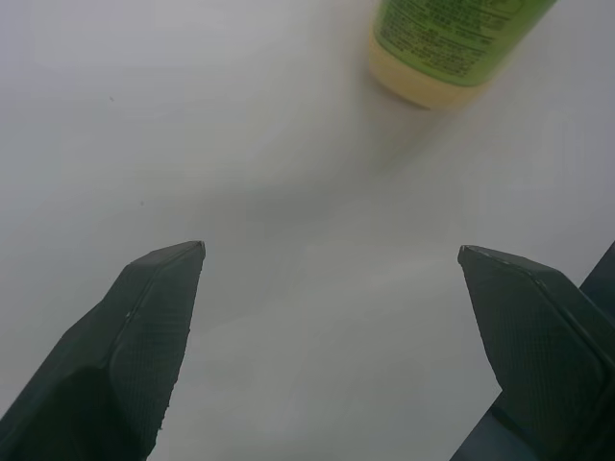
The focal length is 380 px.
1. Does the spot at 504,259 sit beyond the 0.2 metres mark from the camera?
No
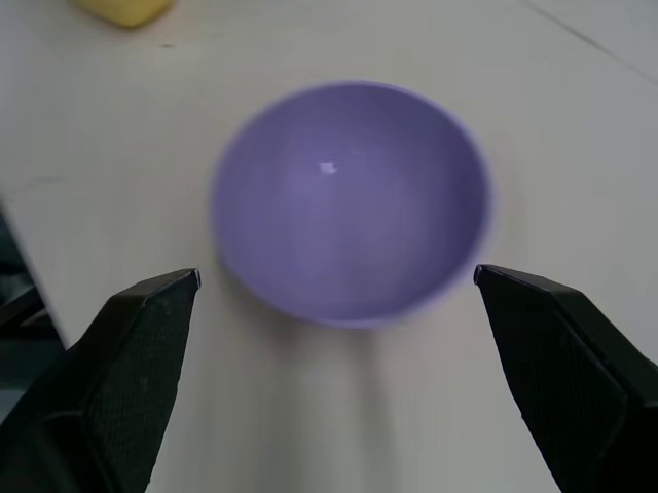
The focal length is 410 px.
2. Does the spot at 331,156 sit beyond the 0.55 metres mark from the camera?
No
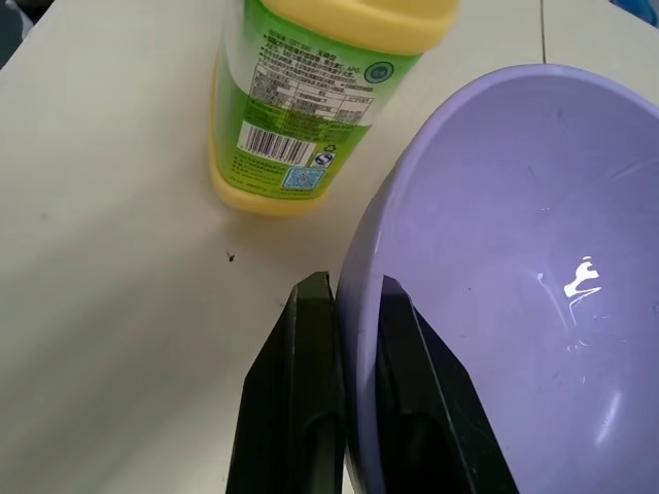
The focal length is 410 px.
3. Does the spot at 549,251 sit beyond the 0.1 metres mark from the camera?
Yes
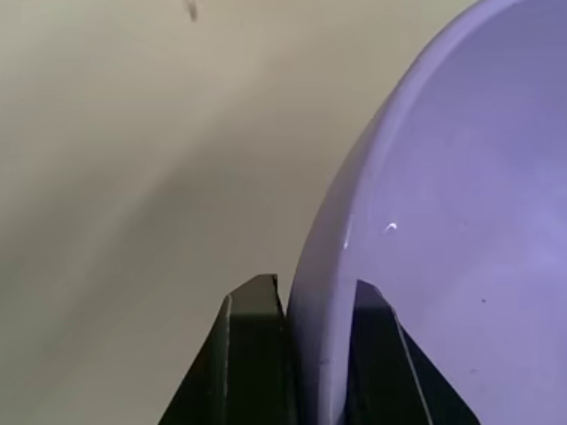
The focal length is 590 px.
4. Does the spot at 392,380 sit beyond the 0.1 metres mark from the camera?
No
